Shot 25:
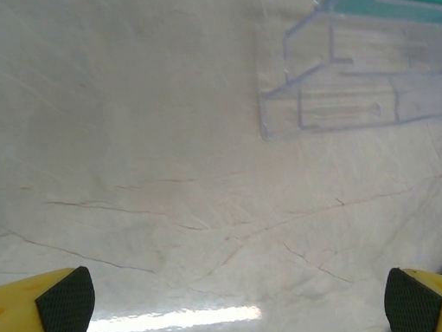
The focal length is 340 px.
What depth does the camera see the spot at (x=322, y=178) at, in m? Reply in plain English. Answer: That's 0.19 metres.
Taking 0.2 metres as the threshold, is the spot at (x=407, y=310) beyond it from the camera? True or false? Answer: False
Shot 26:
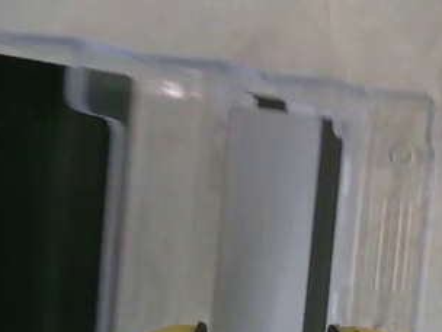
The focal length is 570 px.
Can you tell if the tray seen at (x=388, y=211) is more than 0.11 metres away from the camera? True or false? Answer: True
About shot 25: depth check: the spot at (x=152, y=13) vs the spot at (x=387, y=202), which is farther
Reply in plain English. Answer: The spot at (x=387, y=202).
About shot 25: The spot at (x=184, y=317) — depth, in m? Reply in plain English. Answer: The camera is 0.16 metres from the spot at (x=184, y=317).
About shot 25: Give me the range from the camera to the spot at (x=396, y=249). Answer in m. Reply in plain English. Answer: Somewhere near 0.22 metres.
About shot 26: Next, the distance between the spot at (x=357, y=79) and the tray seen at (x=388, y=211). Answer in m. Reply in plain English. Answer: roughly 0.05 metres
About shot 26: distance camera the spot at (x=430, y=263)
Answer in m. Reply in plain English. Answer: Roughly 0.19 metres.
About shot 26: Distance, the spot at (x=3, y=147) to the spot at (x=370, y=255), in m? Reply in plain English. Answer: Somewhere around 0.13 metres.
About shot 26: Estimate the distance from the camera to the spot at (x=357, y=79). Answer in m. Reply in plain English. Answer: It's about 0.19 metres away.
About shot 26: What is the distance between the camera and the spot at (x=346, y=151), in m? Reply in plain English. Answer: 0.19 metres.
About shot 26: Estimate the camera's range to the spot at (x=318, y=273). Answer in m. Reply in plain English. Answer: Looks like 0.17 metres.
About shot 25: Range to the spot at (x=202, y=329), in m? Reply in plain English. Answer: Somewhere near 0.17 metres.
